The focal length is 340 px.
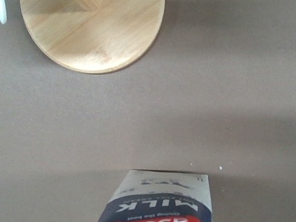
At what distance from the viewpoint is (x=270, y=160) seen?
31.0cm

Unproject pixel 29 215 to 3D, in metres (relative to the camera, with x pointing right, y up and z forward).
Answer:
(-0.117, -0.104, 0.339)

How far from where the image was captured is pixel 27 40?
0.332 meters

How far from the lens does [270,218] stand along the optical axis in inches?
12.28

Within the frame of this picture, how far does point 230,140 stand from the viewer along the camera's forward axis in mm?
314

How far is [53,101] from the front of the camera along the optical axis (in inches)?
13.05

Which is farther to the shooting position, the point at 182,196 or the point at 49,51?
the point at 49,51

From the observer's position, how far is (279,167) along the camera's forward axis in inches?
12.19

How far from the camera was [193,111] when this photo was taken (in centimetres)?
31.7

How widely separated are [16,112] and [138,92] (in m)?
0.118

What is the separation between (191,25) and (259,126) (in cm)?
11.1

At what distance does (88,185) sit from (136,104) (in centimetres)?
9.2

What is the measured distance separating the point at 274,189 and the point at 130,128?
0.149 meters

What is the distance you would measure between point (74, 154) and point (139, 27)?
0.132 m

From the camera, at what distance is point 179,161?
1.051 feet

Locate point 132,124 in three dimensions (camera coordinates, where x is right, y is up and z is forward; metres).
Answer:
(-0.014, -0.013, 0.324)

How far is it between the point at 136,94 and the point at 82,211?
126 millimetres

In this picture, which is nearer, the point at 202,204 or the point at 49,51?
the point at 202,204

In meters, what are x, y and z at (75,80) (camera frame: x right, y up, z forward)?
(-0.066, 0.027, 0.328)

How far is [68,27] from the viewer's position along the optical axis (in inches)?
12.47
